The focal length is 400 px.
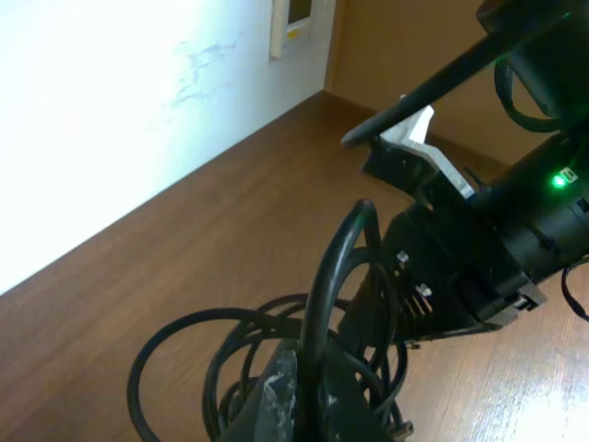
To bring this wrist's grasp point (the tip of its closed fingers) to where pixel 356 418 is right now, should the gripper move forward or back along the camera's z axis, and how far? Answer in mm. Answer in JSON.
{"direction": "back", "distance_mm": 35}

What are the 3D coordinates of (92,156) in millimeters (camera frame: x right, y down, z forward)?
(-248, -79, 503)

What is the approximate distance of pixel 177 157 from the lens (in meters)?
0.638

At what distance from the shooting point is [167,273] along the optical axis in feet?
1.728

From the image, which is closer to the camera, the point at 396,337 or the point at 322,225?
the point at 396,337

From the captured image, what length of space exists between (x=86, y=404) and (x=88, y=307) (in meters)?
0.117

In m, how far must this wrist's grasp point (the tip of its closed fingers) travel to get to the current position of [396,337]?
0.124

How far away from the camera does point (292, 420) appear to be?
61 mm

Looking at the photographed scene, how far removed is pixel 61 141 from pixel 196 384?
308 millimetres

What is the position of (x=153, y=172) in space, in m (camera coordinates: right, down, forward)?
(-0.209, -0.072, 0.607)

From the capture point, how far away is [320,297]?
9.1 cm

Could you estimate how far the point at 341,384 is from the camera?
2.78 inches

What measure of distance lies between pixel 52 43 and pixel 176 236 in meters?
0.271

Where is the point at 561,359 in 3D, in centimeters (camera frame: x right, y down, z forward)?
(33.8, 17.5, 48.2)

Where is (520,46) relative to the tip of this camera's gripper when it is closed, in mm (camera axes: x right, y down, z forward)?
(87, -104, 59)

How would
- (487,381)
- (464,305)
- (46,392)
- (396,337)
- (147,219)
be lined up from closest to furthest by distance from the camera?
(464,305) → (396,337) → (46,392) → (487,381) → (147,219)

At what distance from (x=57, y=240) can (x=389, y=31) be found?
0.718 meters

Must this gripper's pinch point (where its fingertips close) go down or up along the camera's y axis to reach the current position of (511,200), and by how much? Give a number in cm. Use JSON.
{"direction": "up", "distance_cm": 4.4}

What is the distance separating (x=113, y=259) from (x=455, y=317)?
46.9 centimetres

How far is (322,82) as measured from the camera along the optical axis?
0.958 m

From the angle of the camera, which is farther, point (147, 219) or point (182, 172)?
point (182, 172)

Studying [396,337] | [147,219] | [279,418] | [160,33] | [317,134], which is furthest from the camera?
[317,134]

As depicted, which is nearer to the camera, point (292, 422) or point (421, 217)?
point (292, 422)

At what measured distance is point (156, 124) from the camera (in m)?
0.570

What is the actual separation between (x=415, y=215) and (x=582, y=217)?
7.4cm

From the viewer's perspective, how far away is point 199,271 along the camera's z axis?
533mm

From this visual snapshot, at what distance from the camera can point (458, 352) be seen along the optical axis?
0.476m
